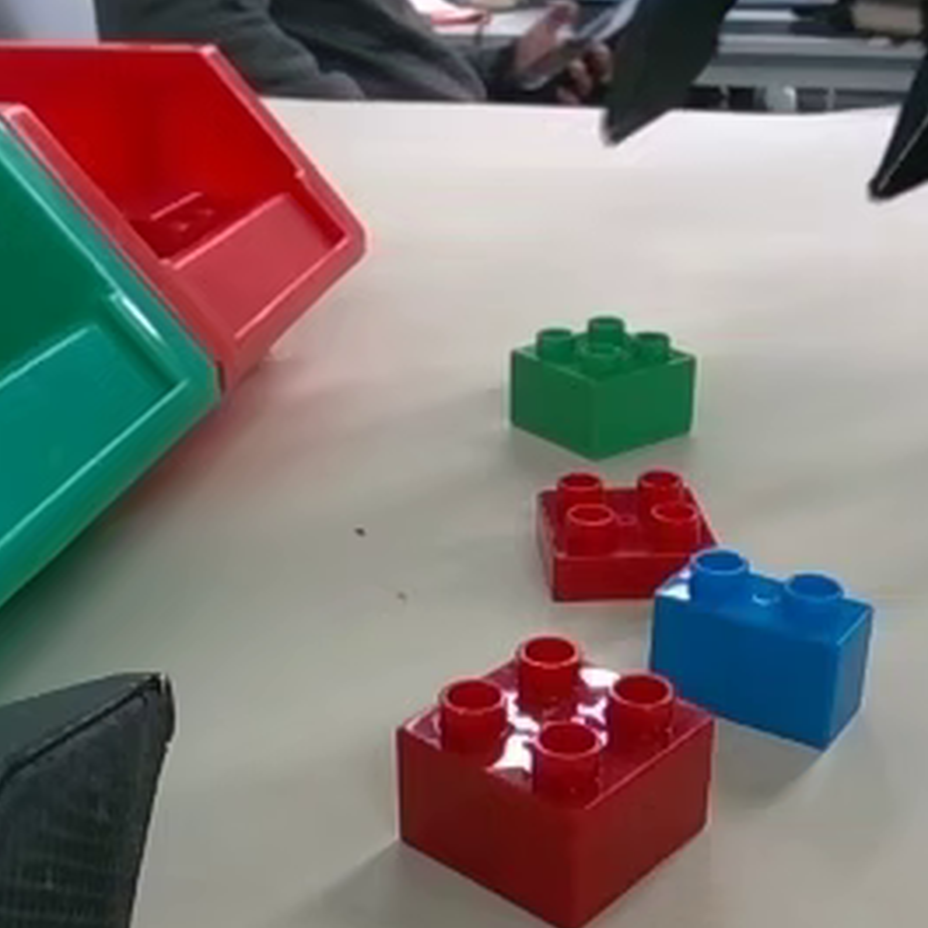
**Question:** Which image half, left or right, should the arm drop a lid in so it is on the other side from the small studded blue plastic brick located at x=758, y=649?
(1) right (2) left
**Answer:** 2

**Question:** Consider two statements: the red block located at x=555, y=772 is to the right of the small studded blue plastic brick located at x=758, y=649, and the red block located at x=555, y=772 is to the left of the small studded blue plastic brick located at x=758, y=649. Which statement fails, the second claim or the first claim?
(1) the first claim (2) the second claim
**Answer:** 1

